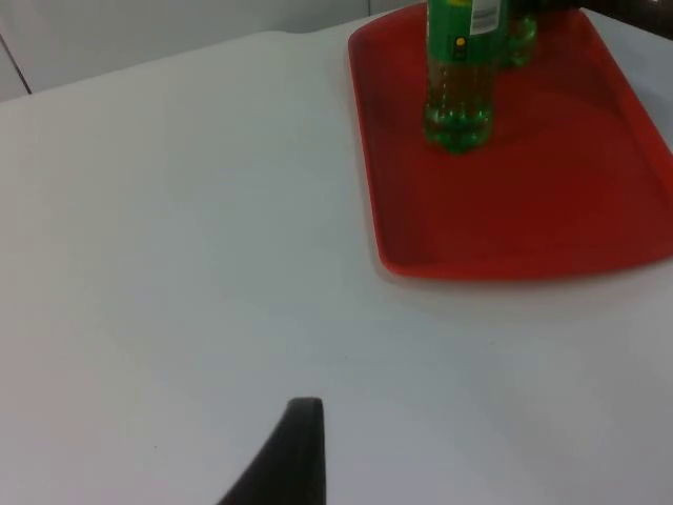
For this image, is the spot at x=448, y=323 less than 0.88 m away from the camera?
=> Yep
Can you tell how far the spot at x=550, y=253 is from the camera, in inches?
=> Looks like 19.6 in.
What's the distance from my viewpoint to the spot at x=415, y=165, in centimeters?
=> About 57.5 cm from the camera.
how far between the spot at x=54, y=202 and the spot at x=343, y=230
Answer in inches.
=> Somewhere around 10.3 in.
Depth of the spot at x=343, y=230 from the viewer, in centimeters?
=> 53.3 cm from the camera.
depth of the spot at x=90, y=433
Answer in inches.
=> Its depth is about 17.0 in.
